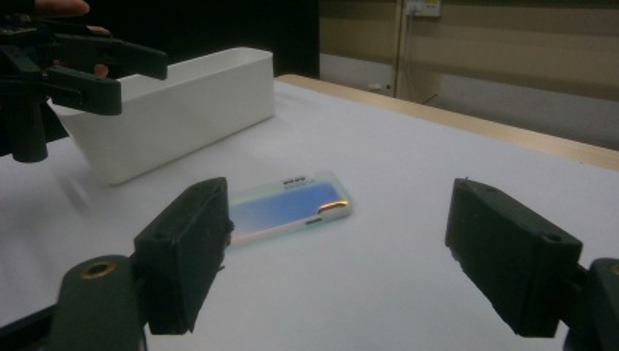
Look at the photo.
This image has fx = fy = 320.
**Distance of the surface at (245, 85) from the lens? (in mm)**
445

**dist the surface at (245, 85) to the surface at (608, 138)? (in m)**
1.548

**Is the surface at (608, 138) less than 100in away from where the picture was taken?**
Yep.

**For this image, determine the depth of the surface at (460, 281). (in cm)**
23.9

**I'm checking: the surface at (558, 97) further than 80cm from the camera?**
Yep.

